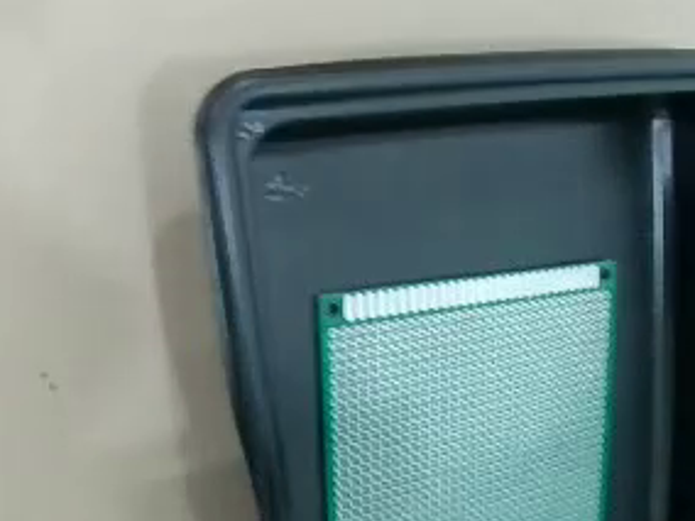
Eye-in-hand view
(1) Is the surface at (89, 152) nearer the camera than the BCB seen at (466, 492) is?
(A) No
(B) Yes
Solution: (B) Yes
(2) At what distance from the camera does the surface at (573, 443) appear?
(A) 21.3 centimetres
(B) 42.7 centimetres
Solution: (A) 21.3 centimetres
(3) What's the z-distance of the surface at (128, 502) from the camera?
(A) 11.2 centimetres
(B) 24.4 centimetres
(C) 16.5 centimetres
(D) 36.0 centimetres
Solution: (C) 16.5 centimetres
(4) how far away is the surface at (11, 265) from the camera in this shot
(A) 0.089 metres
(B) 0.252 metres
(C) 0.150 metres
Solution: (C) 0.150 metres
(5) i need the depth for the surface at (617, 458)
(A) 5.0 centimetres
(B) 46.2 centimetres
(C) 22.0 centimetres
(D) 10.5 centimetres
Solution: (C) 22.0 centimetres
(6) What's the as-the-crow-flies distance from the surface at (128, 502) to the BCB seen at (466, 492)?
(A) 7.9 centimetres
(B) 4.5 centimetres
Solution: (A) 7.9 centimetres
